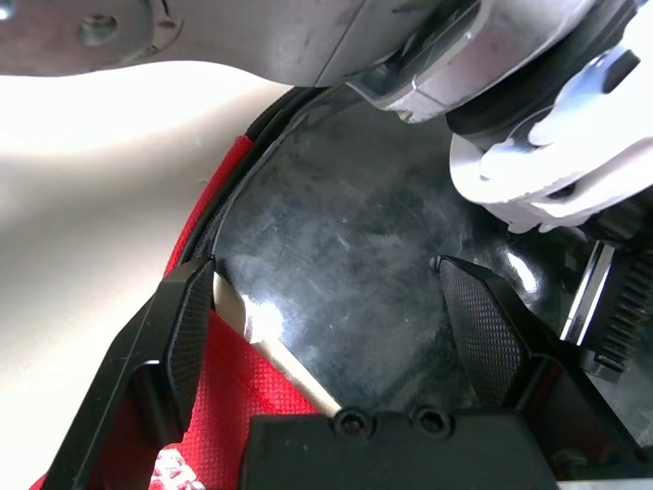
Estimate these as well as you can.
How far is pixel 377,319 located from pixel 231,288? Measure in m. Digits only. 0.05
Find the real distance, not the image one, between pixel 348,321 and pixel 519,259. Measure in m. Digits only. 0.07
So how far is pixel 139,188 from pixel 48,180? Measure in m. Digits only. 0.04
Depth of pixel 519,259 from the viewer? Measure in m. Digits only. 0.15
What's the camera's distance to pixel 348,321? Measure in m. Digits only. 0.14
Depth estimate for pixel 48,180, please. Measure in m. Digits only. 0.15
